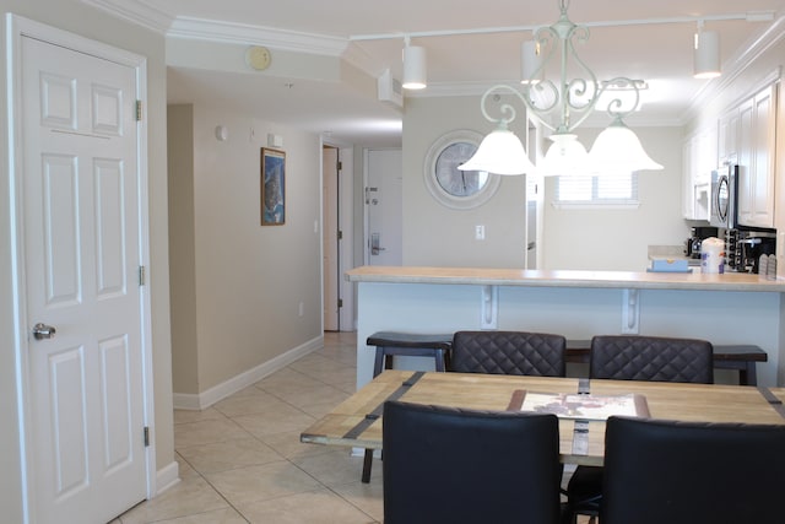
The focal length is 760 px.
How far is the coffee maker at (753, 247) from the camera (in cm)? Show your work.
Edges: (724, 250), (775, 250)
True size ~ 33.3 cm
Size in pixels = 775 - 724 = 51 px
Depth = focal length * true size / size in pixels = 760 * 33.3 / 51 = 496.2 cm
